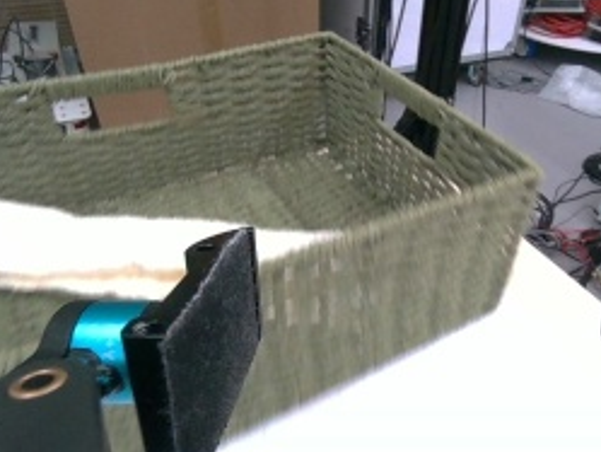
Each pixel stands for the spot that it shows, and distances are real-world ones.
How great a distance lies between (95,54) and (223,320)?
1716 mm

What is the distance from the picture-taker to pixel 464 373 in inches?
12.62

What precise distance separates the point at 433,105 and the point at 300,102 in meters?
0.17

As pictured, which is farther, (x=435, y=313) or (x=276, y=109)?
(x=276, y=109)

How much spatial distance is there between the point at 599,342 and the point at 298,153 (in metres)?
0.32

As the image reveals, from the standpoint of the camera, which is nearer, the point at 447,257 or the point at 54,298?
the point at 447,257

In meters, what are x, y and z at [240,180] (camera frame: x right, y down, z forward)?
(-0.052, -0.041, 0.488)

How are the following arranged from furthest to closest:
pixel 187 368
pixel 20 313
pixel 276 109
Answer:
pixel 276 109, pixel 20 313, pixel 187 368

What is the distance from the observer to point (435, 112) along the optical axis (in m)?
0.35

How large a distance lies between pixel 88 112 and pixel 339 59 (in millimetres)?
1572

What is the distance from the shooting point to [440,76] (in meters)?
1.29

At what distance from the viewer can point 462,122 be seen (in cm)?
33.5

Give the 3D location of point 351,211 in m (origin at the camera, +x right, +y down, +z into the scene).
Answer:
(0.044, -0.012, 0.446)

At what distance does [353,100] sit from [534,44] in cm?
244.5

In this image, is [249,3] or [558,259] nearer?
[558,259]

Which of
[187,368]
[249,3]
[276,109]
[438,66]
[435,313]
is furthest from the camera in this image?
[249,3]

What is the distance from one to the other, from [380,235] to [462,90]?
2.13m

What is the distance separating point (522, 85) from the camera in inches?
88.16

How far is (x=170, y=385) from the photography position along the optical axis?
0.07 meters

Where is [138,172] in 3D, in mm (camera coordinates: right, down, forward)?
(-133, -44, 466)

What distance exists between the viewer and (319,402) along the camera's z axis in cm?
31.2

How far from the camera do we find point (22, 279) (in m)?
0.38

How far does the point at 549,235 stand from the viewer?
139.7 cm
